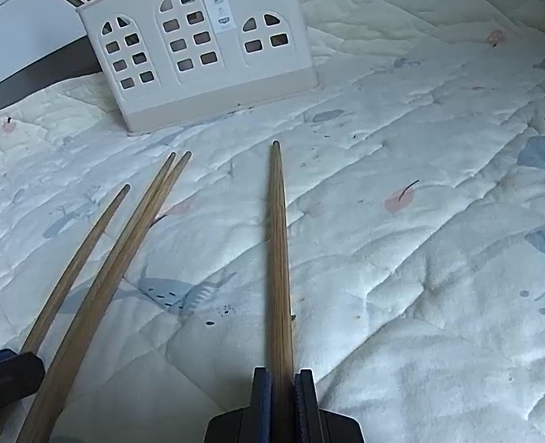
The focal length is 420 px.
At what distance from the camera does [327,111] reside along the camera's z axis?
303 mm

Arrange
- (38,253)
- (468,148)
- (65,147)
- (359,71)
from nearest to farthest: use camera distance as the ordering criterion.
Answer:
1. (468,148)
2. (38,253)
3. (359,71)
4. (65,147)

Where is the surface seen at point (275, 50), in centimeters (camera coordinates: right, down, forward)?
(0.2, -14.7, 33.5)

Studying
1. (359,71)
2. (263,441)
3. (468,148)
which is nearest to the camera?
(263,441)

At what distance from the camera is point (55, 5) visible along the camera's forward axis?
434 mm

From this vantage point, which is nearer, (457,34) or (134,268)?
(134,268)

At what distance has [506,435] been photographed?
0.293 feet

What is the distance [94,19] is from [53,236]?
0.667 ft

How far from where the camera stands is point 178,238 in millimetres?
211

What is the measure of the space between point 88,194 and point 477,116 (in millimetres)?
284

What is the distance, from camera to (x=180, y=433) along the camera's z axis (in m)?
0.119

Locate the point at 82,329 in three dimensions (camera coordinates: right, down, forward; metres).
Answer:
(-0.085, 0.046, 0.166)

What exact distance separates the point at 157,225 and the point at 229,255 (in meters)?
0.062

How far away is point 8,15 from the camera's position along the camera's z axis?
17.22 inches

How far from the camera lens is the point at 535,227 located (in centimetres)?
14.9

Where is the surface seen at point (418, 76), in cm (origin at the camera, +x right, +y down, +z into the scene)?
(12.3, -12.7, 32.7)

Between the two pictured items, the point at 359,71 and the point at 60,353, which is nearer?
the point at 60,353

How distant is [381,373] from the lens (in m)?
0.119

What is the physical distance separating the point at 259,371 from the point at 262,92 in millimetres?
289

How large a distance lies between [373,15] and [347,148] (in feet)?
0.764

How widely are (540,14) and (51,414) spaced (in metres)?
0.540

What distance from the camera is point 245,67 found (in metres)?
0.342

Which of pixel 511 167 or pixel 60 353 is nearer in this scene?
pixel 60 353
